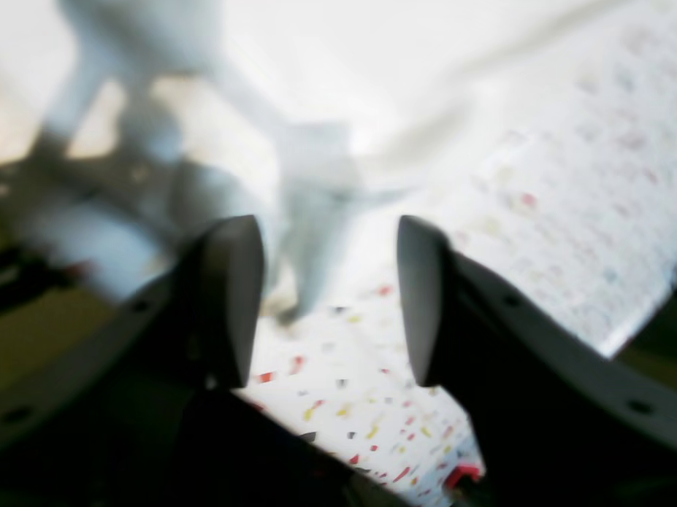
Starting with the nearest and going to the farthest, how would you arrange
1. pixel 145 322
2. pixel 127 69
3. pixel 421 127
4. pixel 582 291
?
pixel 145 322
pixel 127 69
pixel 421 127
pixel 582 291

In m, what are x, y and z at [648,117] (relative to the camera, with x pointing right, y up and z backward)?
(0.221, 0.098, -0.292)

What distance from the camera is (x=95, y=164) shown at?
0.126 meters

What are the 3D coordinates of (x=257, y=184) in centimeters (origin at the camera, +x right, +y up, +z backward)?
(-3.3, 2.8, -16.0)

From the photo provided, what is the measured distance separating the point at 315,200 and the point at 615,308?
1.366 ft

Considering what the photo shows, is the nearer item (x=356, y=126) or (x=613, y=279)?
(x=356, y=126)

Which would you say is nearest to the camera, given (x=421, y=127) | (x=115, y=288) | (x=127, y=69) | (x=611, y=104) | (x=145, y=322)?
(x=145, y=322)

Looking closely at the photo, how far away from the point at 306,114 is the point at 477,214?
136 mm

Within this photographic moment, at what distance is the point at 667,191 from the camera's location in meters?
0.370

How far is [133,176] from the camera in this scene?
0.134 m

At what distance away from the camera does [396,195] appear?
205 mm

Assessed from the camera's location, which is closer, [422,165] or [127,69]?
[127,69]

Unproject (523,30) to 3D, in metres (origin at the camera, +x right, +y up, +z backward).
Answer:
(0.090, 0.109, -0.197)

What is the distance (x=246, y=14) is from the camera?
0.419 feet

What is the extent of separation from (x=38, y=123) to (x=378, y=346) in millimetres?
206

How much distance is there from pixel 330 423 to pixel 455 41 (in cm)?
22.8

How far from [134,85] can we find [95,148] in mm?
23

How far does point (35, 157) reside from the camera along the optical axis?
0.382 feet

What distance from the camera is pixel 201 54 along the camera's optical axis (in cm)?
12.6

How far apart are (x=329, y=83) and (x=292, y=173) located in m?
0.038

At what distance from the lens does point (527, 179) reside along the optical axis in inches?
10.11

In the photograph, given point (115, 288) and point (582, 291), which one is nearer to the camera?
point (115, 288)

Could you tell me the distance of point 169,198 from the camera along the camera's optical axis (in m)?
0.144
